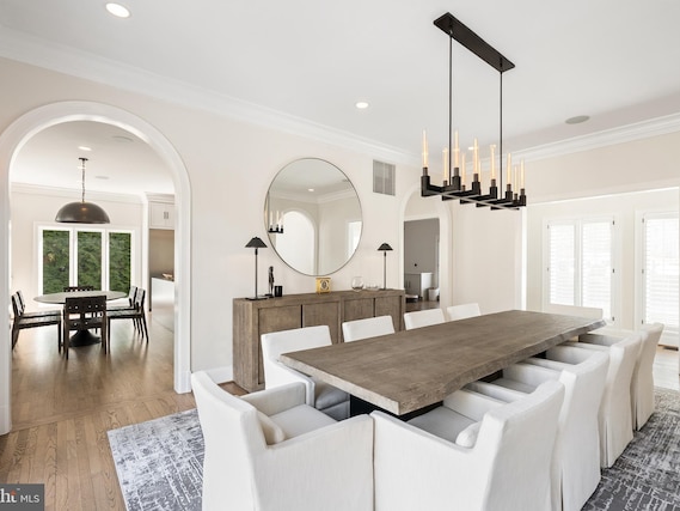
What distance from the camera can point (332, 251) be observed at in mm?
4650

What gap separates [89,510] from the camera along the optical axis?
188 cm

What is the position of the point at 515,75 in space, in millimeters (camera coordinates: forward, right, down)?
(3111, 1521, -1550)

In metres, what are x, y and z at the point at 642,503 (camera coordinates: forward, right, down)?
(1.92, 1.62, 1.33)

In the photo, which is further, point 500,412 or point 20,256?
point 20,256

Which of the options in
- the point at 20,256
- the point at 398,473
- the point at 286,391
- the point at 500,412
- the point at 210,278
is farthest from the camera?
the point at 20,256

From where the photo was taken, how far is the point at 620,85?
325 cm

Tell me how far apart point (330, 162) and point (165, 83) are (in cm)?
201

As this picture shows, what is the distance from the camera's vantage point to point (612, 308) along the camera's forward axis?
5.95m

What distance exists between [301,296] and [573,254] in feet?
16.8

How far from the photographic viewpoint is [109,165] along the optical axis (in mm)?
6023

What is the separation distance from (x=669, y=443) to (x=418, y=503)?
7.74ft

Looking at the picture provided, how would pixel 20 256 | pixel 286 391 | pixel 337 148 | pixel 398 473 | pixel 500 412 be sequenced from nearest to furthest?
pixel 500 412 < pixel 398 473 < pixel 286 391 < pixel 337 148 < pixel 20 256

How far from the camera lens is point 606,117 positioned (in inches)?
157

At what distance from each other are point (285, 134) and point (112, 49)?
1775 millimetres

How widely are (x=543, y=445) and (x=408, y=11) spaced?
2497 mm

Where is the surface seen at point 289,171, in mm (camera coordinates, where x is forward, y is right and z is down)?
(4226, -584, -975)

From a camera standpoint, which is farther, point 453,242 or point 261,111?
point 453,242

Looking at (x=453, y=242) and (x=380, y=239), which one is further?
(x=453, y=242)

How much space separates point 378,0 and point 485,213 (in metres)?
4.22

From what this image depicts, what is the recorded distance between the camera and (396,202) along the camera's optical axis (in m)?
5.39

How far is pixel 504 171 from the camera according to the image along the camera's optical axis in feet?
17.7

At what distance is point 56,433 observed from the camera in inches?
105
